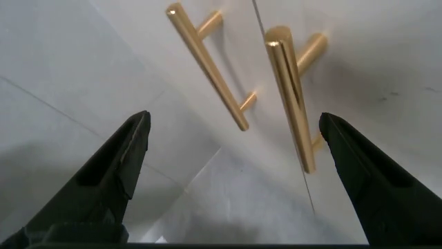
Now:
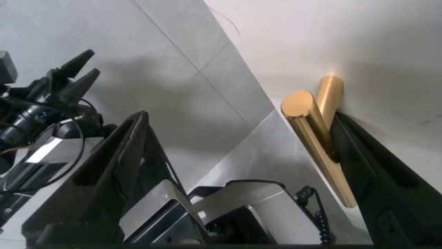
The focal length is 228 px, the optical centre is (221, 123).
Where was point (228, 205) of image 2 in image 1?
out of view
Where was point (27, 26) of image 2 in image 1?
out of view
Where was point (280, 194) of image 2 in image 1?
out of view
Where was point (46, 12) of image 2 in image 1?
out of view
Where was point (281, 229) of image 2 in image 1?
out of view
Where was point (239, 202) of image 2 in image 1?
out of view
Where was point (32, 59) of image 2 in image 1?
out of view
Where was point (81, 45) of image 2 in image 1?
out of view
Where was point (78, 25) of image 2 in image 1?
out of view
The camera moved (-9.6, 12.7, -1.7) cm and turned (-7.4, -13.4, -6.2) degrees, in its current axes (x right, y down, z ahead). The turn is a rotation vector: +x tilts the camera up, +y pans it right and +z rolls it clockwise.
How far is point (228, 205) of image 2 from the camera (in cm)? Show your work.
In image 1: out of view, so can't triangulate
Depth by eye ≈ 70.5 cm
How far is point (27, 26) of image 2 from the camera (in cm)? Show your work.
In image 1: out of view, so can't triangulate
Depth by eye ≈ 54.9 cm
